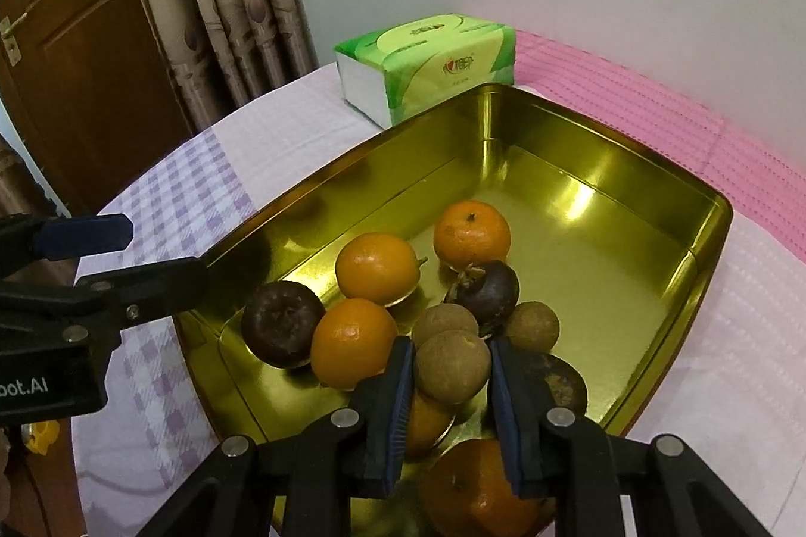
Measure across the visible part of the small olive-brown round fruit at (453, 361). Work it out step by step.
Physical size ≈ 2.3 cm
Edges: (453, 330), (453, 405)
Size in pixels = 405 - 330 = 75 px
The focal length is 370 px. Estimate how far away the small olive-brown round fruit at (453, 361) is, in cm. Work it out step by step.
Distance = focal length · physical size / size in pixels = 370 · 2.3 / 75 = 11.3 cm
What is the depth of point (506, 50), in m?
0.284
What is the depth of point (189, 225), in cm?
23.2
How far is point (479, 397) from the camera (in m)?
0.151
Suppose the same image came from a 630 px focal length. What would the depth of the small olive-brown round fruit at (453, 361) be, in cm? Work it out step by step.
Distance = focal length · physical size / size in pixels = 630 · 2.3 / 75 = 19.3 cm
